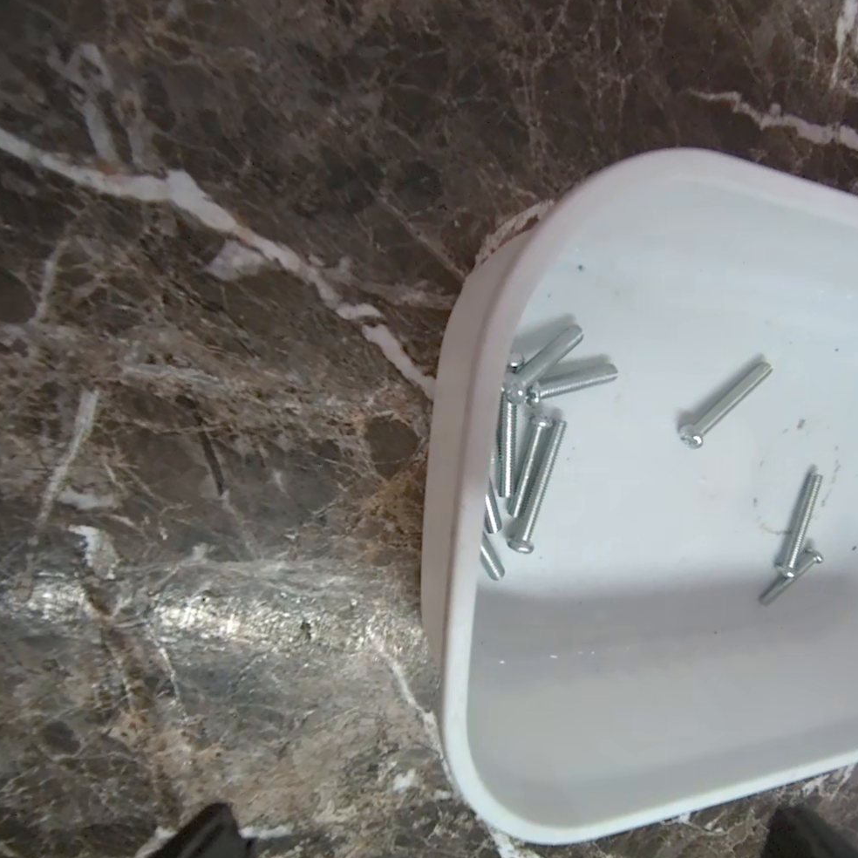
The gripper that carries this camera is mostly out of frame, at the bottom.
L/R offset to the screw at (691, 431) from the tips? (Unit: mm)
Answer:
Best guess: 68 mm right.
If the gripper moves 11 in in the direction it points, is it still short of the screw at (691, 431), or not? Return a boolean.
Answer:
false
